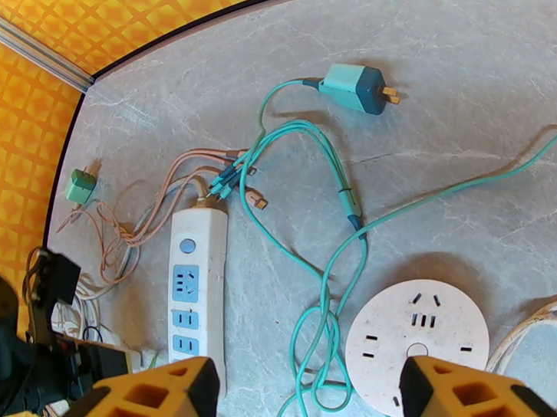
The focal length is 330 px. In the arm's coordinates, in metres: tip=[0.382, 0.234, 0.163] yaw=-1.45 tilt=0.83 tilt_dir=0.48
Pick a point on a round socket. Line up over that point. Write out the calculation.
Round socket: at (417, 330)
Where the gripper would land: (380, 323)
Error right in the image ≈ 0.025 m
Error up in the image ≈ -0.007 m
Image right, in the arm's axes = (cos(yaw), sin(yaw)) = (cos(-1.45), sin(-1.45)) = (0.121, -0.993)
Image up, in the arm's axes = (-sin(yaw), cos(yaw)) = (0.993, 0.121)
Move = error right · image right + error up · image up = 0.025 · (0.121, -0.993) + (-0.007) · (0.993, 0.121) = (-0.004, -0.026) m
Target = tip + move = (0.382, 0.234) + (-0.004, -0.026) = (0.378, 0.208) m
Distance to move = √((-0.004)² + (-0.026)²) = 0.026 m
Lined up before moving (within 0.02 m)? 0.026 ≥ 0.02, so no
